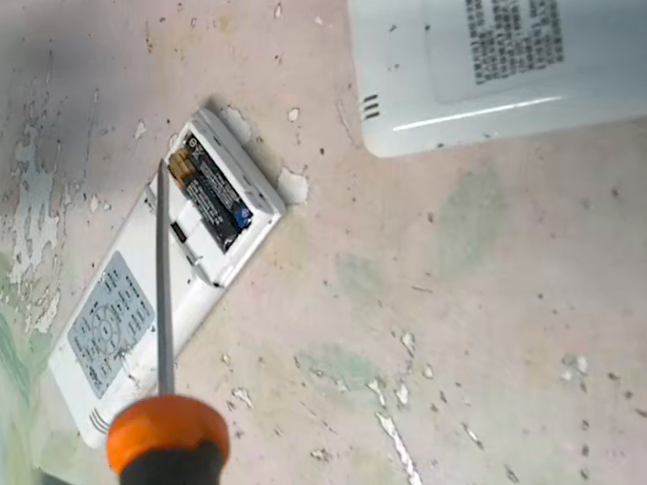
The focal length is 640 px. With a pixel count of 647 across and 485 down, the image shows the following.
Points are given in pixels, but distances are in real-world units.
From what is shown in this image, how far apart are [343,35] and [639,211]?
9.7cm

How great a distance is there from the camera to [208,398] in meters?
0.270

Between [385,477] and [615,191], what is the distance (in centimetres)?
10.8

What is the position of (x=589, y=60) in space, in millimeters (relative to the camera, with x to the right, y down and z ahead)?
(58, -40, 168)

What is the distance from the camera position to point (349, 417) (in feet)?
0.763

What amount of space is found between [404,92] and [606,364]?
0.083 m

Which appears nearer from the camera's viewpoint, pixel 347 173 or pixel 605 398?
pixel 605 398

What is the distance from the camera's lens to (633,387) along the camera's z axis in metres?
0.187

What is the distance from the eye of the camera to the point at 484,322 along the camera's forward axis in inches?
8.09

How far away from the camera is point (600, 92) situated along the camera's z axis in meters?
0.169

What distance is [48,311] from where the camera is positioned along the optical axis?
0.335 m

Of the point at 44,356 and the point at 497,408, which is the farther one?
the point at 44,356

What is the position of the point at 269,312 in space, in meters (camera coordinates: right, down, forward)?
(-0.022, 0.025, 0.248)

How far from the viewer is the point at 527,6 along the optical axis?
174 mm

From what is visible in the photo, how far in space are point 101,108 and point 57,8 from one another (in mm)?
63

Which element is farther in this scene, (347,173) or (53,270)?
(53,270)

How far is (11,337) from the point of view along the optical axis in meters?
0.361
